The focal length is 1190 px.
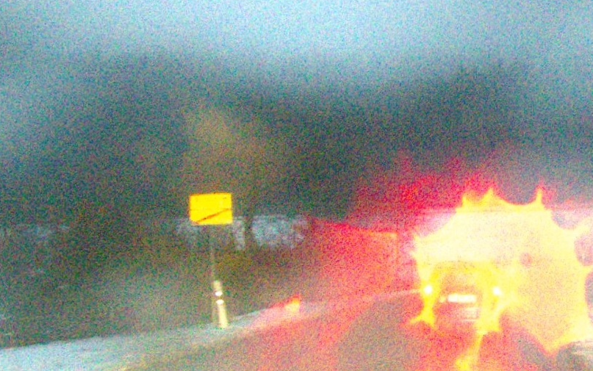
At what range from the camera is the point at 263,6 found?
2499 centimetres

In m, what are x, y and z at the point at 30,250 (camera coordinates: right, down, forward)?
(-7.94, 1.91, 36.89)

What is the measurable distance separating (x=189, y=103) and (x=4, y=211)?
13.6m

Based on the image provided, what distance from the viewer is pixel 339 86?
49827mm

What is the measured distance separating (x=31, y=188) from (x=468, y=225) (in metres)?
19.2

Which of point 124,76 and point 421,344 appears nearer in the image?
point 421,344

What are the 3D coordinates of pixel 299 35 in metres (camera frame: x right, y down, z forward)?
(0.08, -2.94, 24.97)

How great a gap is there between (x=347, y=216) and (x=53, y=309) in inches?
565

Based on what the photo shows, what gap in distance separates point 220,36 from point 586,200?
814 centimetres

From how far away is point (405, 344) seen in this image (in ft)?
70.2

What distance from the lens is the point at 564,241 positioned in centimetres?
2375

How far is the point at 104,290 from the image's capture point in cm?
3769

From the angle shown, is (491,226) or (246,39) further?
(246,39)

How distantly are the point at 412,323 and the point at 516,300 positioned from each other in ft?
6.33

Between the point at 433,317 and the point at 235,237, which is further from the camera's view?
the point at 235,237

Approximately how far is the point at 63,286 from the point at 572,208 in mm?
18503

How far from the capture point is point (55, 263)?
37142 mm

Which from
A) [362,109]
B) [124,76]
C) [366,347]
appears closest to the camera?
[366,347]

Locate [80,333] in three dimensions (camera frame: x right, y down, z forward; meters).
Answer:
(-6.55, 4.31, 37.10)

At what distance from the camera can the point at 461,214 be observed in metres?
21.6

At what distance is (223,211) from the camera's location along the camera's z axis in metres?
25.0

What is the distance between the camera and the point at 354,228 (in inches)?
1867

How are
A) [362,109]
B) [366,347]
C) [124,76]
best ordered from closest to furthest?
[366,347]
[124,76]
[362,109]
